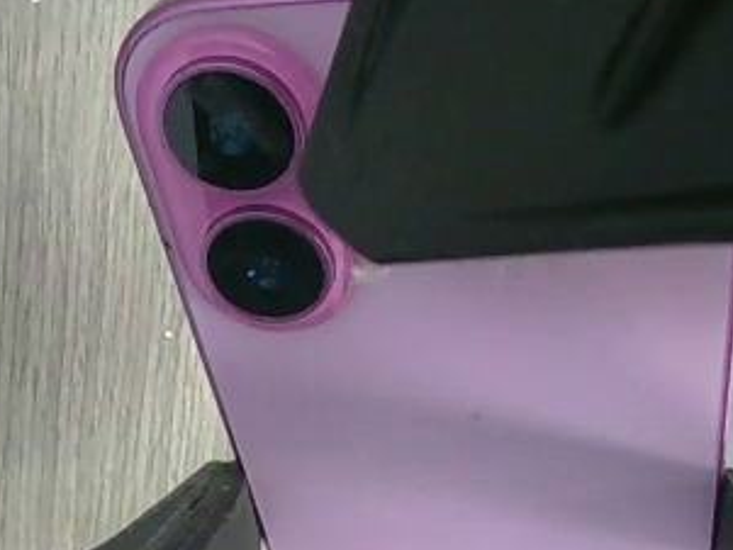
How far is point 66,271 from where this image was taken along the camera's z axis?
0.21 metres

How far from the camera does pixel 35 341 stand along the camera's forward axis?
0.684 ft

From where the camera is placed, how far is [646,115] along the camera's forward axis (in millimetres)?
70

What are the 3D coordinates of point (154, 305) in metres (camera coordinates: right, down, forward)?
(-0.047, 0.007, 0.225)

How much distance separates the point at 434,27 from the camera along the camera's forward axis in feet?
0.28

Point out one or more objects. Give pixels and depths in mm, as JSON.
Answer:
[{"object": "phone", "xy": [488, 412], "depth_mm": 128}]

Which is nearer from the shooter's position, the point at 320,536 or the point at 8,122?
the point at 320,536

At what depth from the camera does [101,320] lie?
217 millimetres

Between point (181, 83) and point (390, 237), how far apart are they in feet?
0.10

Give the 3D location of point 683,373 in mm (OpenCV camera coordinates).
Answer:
(41, 13, 121)

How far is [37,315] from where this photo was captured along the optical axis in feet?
0.68

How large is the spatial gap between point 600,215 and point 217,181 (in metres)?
0.05

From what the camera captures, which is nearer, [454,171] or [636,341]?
[454,171]

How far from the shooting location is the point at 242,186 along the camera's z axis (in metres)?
0.11

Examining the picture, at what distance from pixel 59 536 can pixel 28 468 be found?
0.02m

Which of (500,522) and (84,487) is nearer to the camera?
(500,522)

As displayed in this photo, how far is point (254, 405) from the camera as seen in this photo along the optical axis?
13.2 centimetres

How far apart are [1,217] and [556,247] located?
14.6 cm
